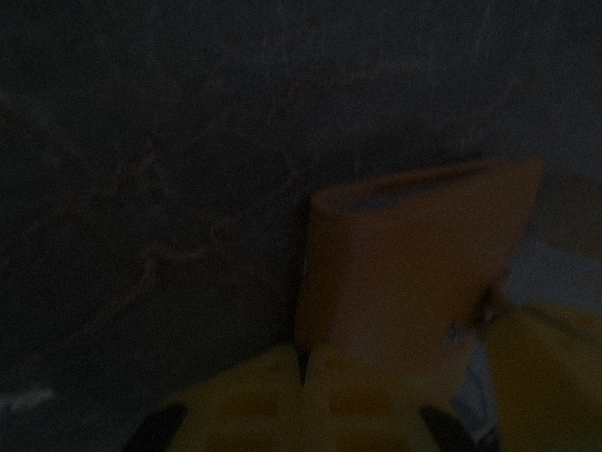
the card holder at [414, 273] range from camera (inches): 3.5
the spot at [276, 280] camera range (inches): 3.3
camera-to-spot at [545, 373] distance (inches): 3.7
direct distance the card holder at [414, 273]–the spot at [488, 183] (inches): 1.1
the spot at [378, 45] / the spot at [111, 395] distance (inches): 3.3
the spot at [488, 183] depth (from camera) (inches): 3.5
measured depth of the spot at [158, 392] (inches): 3.0
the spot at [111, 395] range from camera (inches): 2.7
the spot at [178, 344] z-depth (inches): 2.9
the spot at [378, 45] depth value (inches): 2.8
